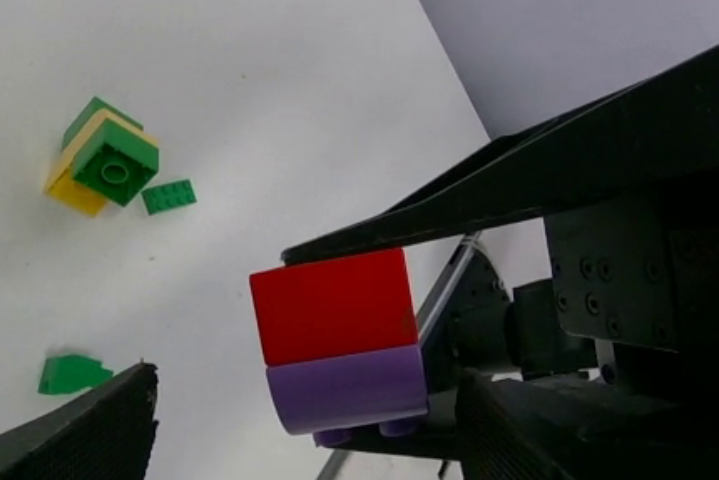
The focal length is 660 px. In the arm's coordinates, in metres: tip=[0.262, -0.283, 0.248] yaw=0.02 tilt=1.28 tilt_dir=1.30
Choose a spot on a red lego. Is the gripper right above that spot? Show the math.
Red lego: pixel (343, 306)
Going straight down, the gripper lands at: (302, 376)
Error right in the picture ≈ -0.009 m (measured in the arm's xy plane; from this camera angle, the point appears right of the landing spot)
Error up in the picture ≈ 0.010 m
Picture right, in the arm's axes = (cos(yaw), sin(yaw)) = (cos(0.02), sin(0.02)) = (1.000, 0.020)
Picture up, in the arm's axes = (-sin(yaw), cos(yaw)) = (-0.020, 1.000)
Move = error right × picture right + error up × picture up = -0.009 × (1.000, 0.020) + 0.010 × (-0.020, 1.000) = (-0.009, 0.010) m
Goal = tip + move = (0.262, -0.283) + (-0.009, 0.010) = (0.253, -0.273) m
Length of the move = √((-0.009)² + 0.010²) = 0.013 m
Lined up (within 0.02 m)? 0.013 < 0.02, so yes
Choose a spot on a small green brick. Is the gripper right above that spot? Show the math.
Small green brick: pixel (173, 194)
Going straight down, the gripper lands at: (302, 376)
Error right in the picture ≈ 0.091 m (measured in the arm's xy plane; from this camera angle, the point appears left of the landing spot)
Error up in the picture ≈ 0.149 m
Picture right, in the arm's axes = (cos(yaw), sin(yaw)) = (cos(0.02), sin(0.02)) = (1.000, 0.020)
Picture up, in the arm's axes = (-sin(yaw), cos(yaw)) = (-0.020, 1.000)
Move = error right × picture right + error up × picture up = 0.091 × (1.000, 0.020) + 0.149 × (-0.020, 1.000) = (0.088, 0.151) m
Goal = tip + move = (0.262, -0.283) + (0.088, 0.151) = (0.350, -0.132) m
Length of the move = √(0.088² + 0.151²) = 0.175 m
Lined up (within 0.02 m)? 0.175 ≥ 0.02, so no
